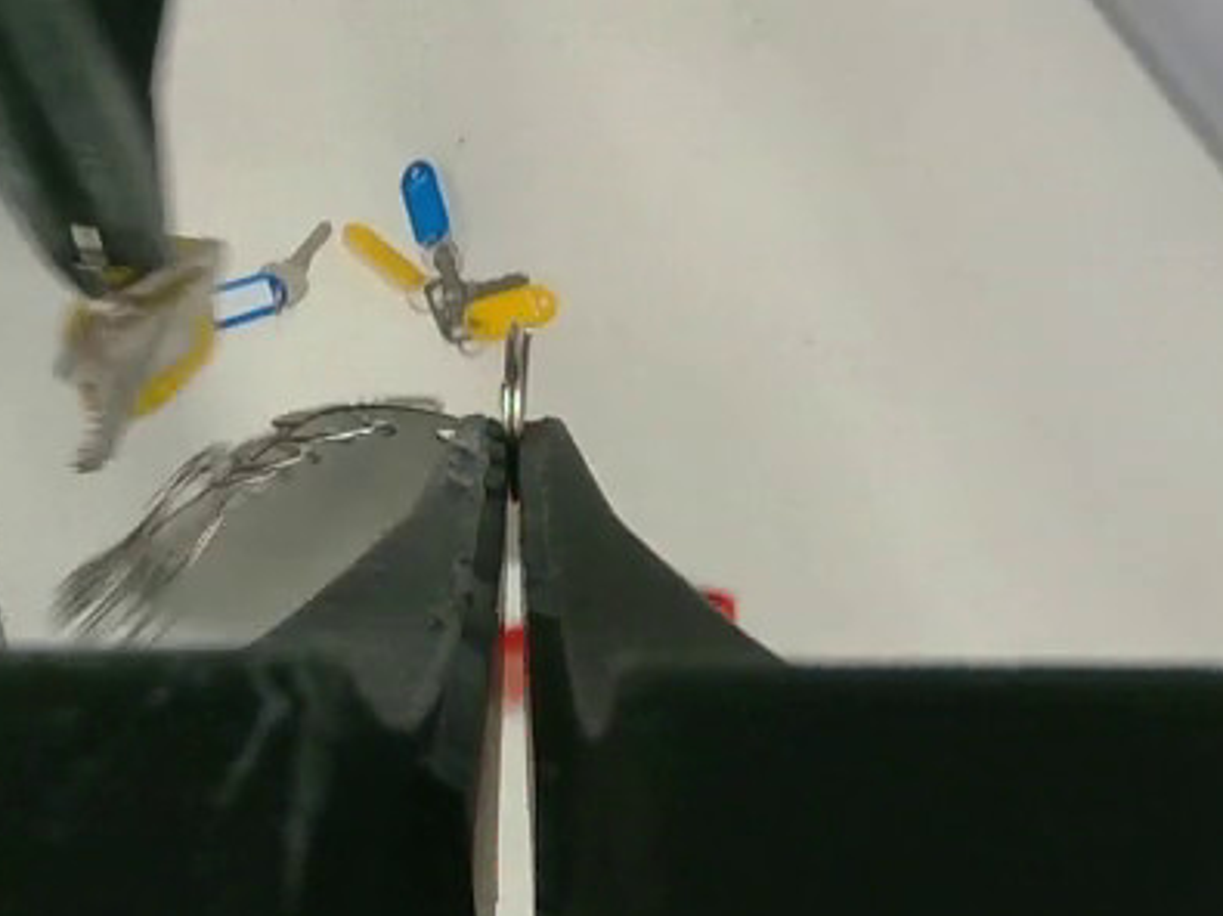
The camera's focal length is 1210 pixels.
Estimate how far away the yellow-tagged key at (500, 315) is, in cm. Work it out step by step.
Actual span ≈ 4.8 cm
Endpoints: (465, 326), (556, 298)
Span in the image = √((556 − 465)² + (326 − 298)²) = 95 px
Depth = focal length × actual span / span in the image = 1210 × 4.8 / 95 = 61.1 cm
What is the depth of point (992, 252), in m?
0.657
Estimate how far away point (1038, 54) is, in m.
0.734
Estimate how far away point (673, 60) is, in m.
0.689
